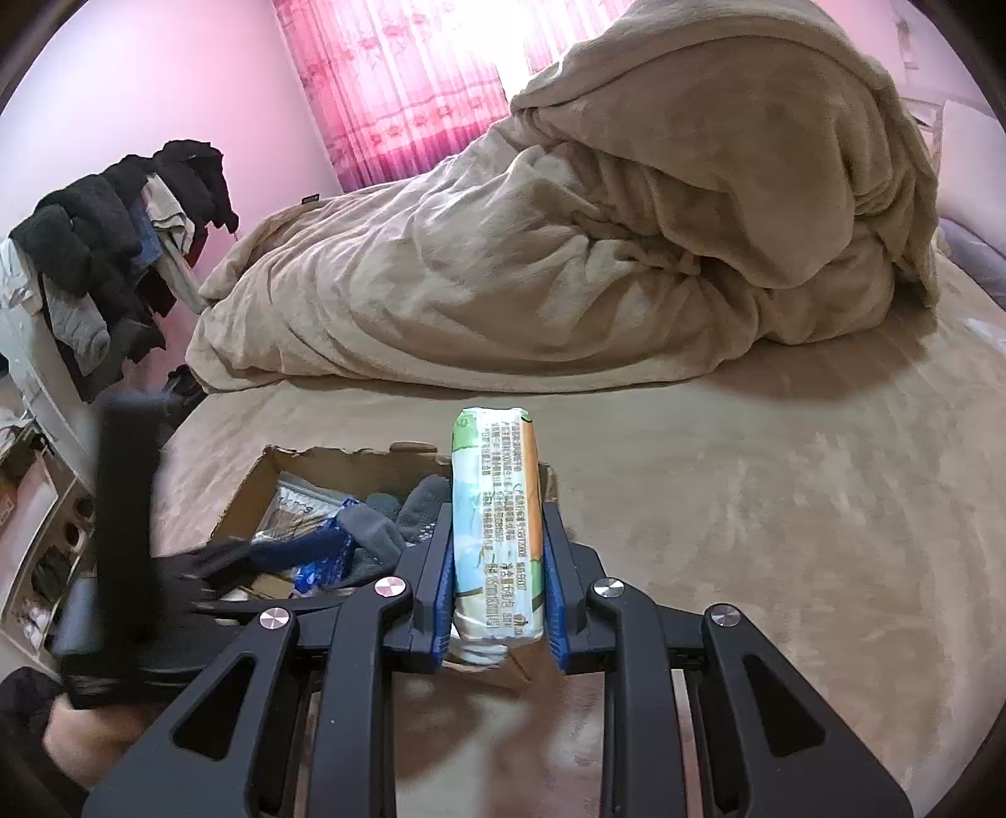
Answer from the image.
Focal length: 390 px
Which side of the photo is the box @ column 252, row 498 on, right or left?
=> Left
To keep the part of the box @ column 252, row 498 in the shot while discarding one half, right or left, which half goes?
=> Right
